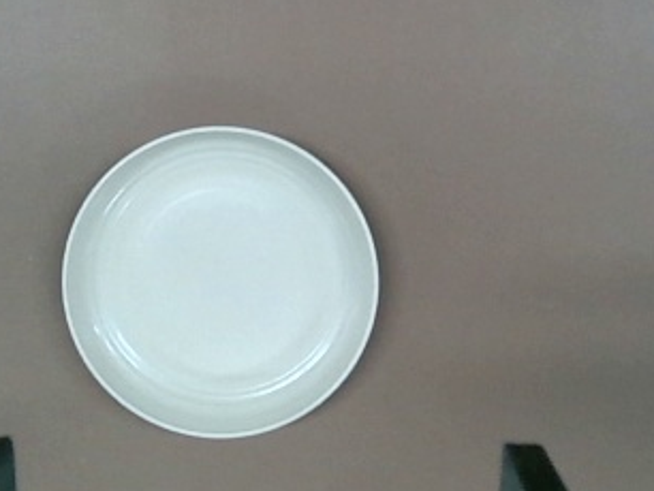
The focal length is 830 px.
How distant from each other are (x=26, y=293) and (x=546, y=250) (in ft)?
1.122

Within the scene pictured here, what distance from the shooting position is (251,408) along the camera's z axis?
0.547 metres

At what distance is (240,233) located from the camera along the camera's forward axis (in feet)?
1.755

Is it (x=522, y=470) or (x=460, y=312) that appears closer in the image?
(x=522, y=470)

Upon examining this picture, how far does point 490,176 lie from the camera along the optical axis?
537 mm

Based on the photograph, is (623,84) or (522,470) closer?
(522,470)

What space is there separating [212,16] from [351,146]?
0.402 feet

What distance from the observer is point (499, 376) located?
1.833ft

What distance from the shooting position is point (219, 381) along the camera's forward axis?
55.1 centimetres

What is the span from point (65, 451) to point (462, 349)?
0.273 meters

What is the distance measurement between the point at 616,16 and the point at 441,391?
0.888 ft

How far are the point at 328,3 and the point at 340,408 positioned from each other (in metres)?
0.266

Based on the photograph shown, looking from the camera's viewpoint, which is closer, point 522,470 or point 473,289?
point 522,470

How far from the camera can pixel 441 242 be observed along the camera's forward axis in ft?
1.783

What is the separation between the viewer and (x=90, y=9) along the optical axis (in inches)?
20.35

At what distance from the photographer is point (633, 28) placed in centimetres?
52.3

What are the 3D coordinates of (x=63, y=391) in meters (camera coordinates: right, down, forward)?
(-0.175, 0.096, 0.559)

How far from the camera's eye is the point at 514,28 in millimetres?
522

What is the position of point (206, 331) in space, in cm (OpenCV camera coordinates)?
(-7.9, 5.5, 54.6)

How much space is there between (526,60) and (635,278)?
0.160m

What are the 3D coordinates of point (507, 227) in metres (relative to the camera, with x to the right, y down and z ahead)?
(0.118, -0.013, 0.542)
